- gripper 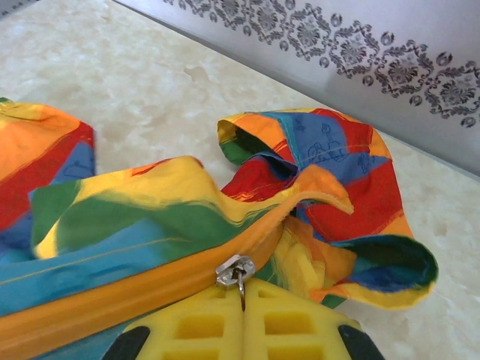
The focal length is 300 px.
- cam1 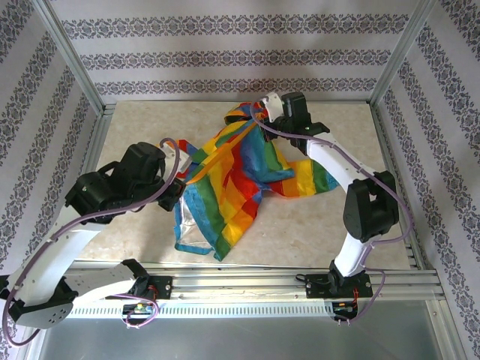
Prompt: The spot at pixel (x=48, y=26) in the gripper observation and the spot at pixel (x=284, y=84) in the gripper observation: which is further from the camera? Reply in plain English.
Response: Of the spot at pixel (x=48, y=26) in the gripper observation and the spot at pixel (x=284, y=84) in the gripper observation, the more remote from the camera is the spot at pixel (x=48, y=26) in the gripper observation.

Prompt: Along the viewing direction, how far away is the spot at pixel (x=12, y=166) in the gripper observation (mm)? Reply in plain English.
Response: From the lens, the spot at pixel (x=12, y=166) in the gripper observation is about 339 mm away.

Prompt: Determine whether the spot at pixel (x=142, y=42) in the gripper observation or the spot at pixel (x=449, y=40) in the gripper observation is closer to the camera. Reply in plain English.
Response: Of the spot at pixel (x=142, y=42) in the gripper observation and the spot at pixel (x=449, y=40) in the gripper observation, the shallower in depth is the spot at pixel (x=449, y=40) in the gripper observation.

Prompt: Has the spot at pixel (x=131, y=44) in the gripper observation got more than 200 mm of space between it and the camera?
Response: Yes.

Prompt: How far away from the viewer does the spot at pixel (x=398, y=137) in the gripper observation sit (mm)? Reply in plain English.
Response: Measured from the camera, the spot at pixel (x=398, y=137) in the gripper observation is 381 mm away.

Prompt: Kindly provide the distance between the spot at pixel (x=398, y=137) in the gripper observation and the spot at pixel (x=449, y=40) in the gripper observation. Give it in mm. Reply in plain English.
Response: The direct distance between the spot at pixel (x=398, y=137) in the gripper observation and the spot at pixel (x=449, y=40) in the gripper observation works out to 126 mm.

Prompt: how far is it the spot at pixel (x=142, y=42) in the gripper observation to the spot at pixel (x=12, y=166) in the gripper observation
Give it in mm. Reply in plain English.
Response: A straight line from the spot at pixel (x=142, y=42) in the gripper observation to the spot at pixel (x=12, y=166) in the gripper observation would be 266 mm long.

